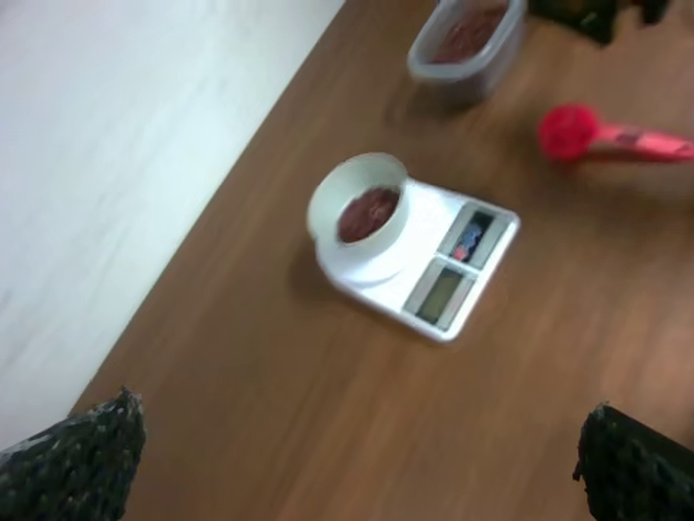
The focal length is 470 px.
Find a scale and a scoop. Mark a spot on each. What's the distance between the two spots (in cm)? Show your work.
Scale: at (421, 281), depth ≈ 50.6 cm
Scoop: at (573, 129), depth ≈ 50.1 cm
Difference in the image plane ≈ 23.0 cm
Depth difference = 50.6 − 50.1 = 0.5 cm
Distance = √(difference in the image plane² + depth difference²) = √(23.0² + 0.5²) = 23.0 cm
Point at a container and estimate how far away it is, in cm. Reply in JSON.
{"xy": [463, 81], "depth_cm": 57.5}
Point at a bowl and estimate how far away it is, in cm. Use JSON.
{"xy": [373, 171], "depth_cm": 54.8}
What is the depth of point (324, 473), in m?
0.478
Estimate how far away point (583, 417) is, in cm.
39.6
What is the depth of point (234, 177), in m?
0.802
